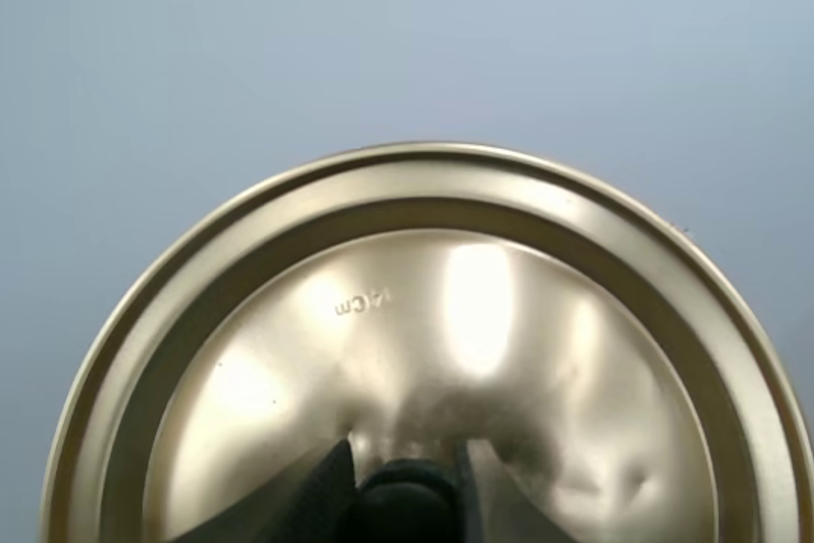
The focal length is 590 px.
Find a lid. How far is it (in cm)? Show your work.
Location: (405, 299)
Edges: (96, 343), (807, 438)
Size in pixels = √((807 - 96)² + (438 - 343)²) = 717 px
Physical size ≈ 16.6 cm
Depth = focal length × physical size / size in pixels = 590 × 16.6 / 717 = 13.7 cm
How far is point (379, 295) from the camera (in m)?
0.148
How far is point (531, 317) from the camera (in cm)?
14.4
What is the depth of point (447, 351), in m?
0.145
